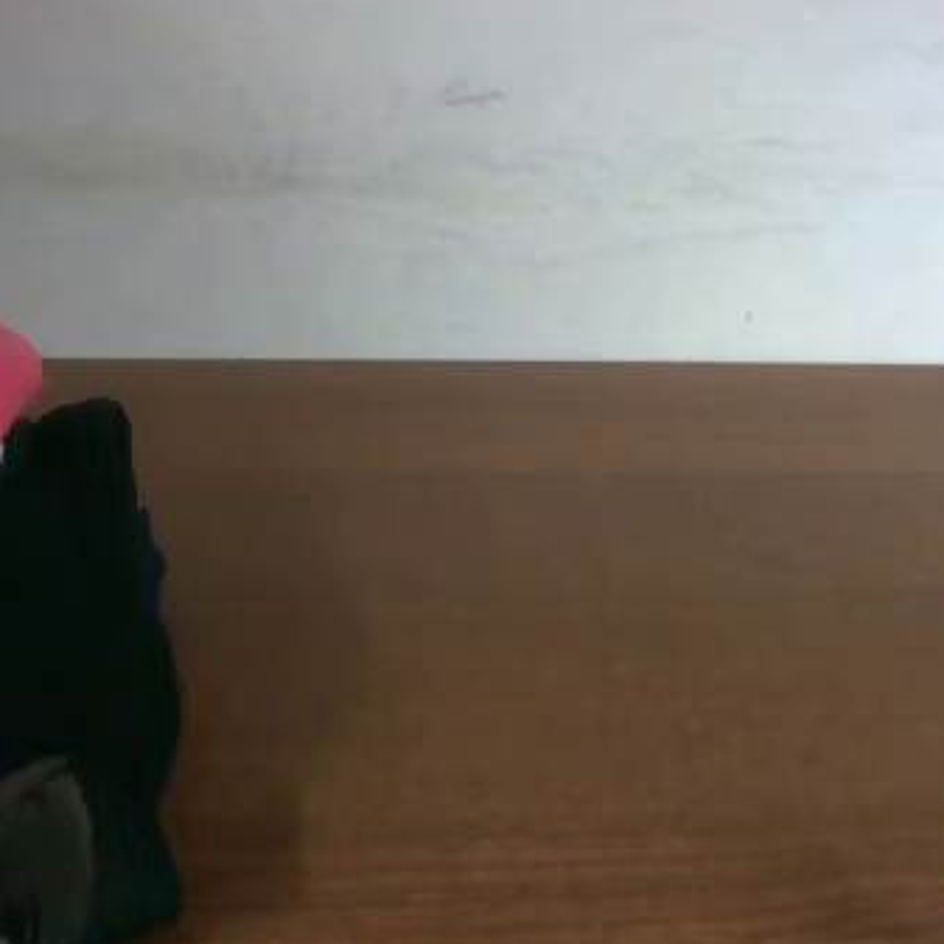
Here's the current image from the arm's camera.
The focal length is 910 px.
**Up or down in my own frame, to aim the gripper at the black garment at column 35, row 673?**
down

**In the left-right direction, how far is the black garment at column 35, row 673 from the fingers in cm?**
left: 14.8

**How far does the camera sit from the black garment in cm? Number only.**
26.6

